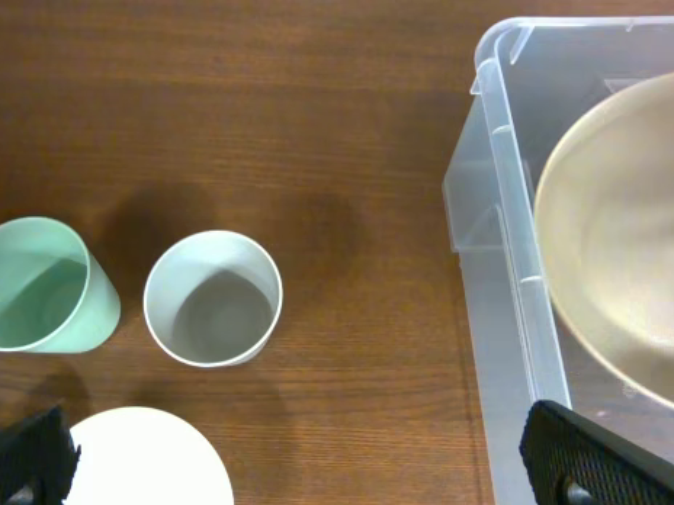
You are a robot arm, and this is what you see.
Suppose a check flags an error unless the green cup at (35, 296) sits right of the gripper from the camera's view. Would the check pass? no
Trimming one side off the image so that the white cup at (212, 290) stays in, which side goes, the left or right? right
Suppose the picture is reflected across a vertical line. Would the green cup at (35, 296) then sit to the right or left of the white cup at (212, 290)? right
